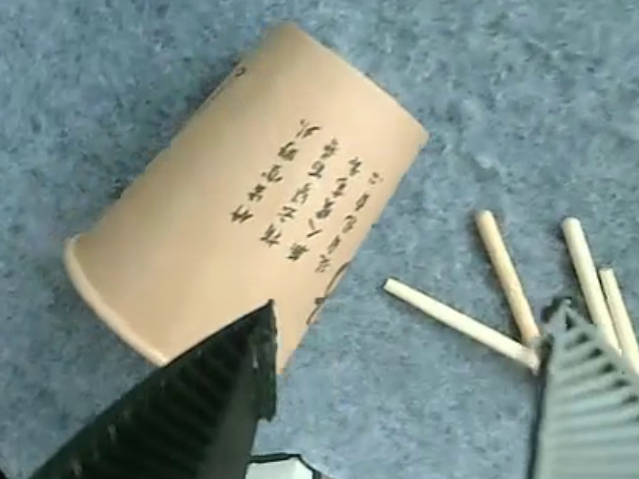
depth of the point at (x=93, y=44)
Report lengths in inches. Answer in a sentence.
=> From the lens, the point at (x=93, y=44) is about 8.6 inches away.
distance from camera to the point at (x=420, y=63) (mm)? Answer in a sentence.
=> The distance between the lens and the point at (x=420, y=63) is 220 millimetres.
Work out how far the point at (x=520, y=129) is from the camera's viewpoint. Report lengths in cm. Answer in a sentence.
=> The estimated depth of the point at (x=520, y=129) from the camera is 22.5 centimetres.
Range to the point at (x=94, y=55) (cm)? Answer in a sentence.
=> The camera is separated from the point at (x=94, y=55) by 22.0 centimetres.
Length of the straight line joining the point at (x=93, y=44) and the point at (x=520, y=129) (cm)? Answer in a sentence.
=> The actual distance between the point at (x=93, y=44) and the point at (x=520, y=129) is close to 13.7 centimetres.
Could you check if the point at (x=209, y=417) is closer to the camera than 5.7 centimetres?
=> No
